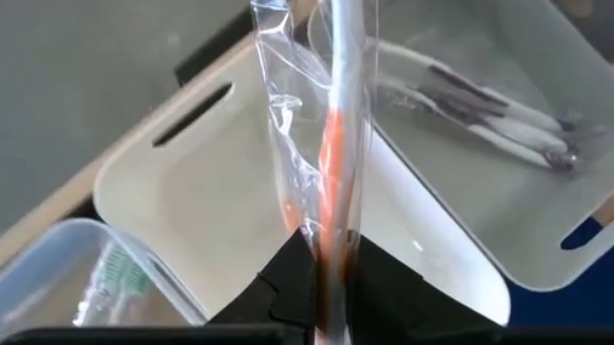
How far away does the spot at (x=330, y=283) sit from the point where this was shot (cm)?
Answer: 9.0cm
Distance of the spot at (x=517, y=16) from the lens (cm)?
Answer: 26.3cm
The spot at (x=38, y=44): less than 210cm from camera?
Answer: Yes
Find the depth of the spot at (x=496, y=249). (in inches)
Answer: 10.5in
